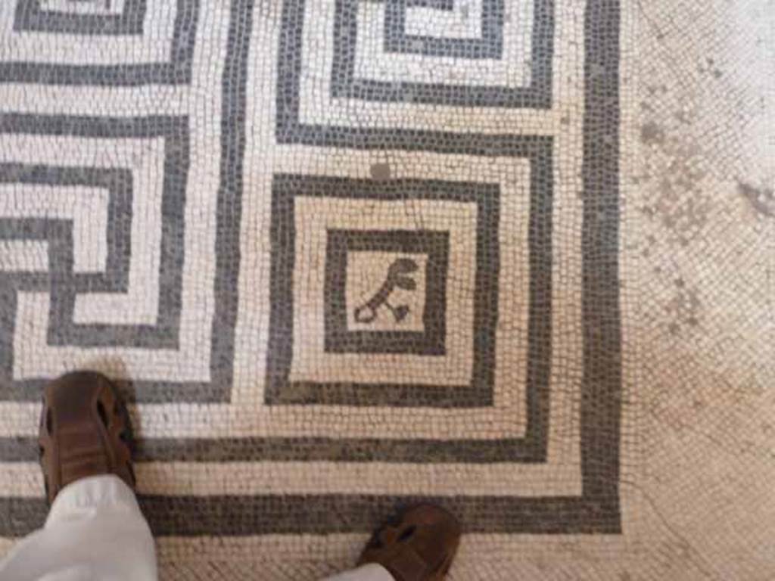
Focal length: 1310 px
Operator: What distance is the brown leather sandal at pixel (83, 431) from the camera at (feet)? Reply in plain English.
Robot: In camera coordinates, the brown leather sandal at pixel (83, 431) has a depth of 5.1 ft.
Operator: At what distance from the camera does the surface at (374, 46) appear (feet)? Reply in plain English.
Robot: The picture puts the surface at (374, 46) at a depth of 5.4 ft.
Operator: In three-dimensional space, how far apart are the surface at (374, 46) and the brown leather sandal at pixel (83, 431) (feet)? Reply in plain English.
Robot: The distance from the surface at (374, 46) to the brown leather sandal at pixel (83, 431) is 1.9 ft.
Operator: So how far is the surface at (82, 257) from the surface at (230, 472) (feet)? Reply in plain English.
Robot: The 3D distance between the surface at (82, 257) and the surface at (230, 472) comes to 1.0 ft.
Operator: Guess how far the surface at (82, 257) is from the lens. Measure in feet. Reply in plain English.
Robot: The distance between the lens and the surface at (82, 257) is 5.3 ft.
